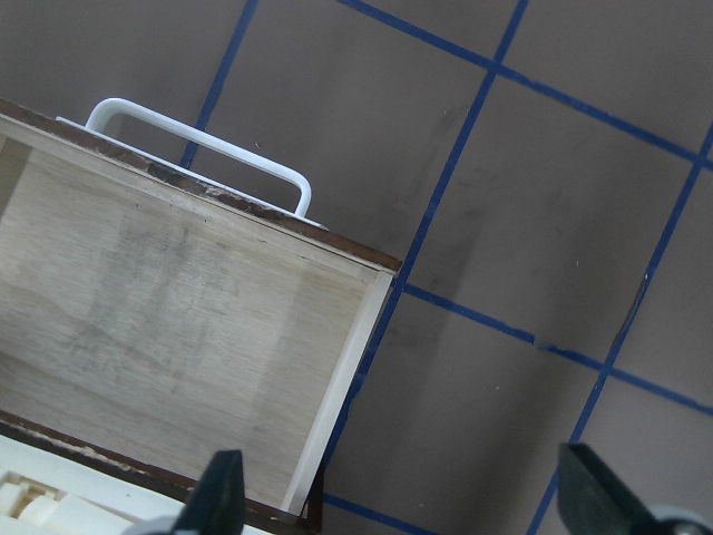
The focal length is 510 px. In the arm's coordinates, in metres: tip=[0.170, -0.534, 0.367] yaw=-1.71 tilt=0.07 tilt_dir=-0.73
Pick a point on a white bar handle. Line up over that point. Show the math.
White bar handle: at (107, 108)
Where the gripper would land: (365, 339)
Error right in the image ≈ -0.181 m
Error up in the image ≈ 0.168 m
Image right, in the arm's axes = (cos(yaw), sin(yaw)) = (cos(-1.71), sin(-1.71)) = (-0.139, -0.990)
Image up, in the arm's axes = (-sin(yaw), cos(yaw)) = (0.990, -0.139)
Move = error right × image right + error up × image up = -0.181 × (-0.139, -0.990) + 0.168 × (0.990, -0.139) = (0.191, 0.156) m
New position = tip + move = (0.170, -0.534) + (0.191, 0.156) = (0.361, -0.378) m
Distance to move = √(0.191² + 0.156²) = 0.247 m
Lined up to begin with (within 0.02 m)? 0.247 ≥ 0.02, so no
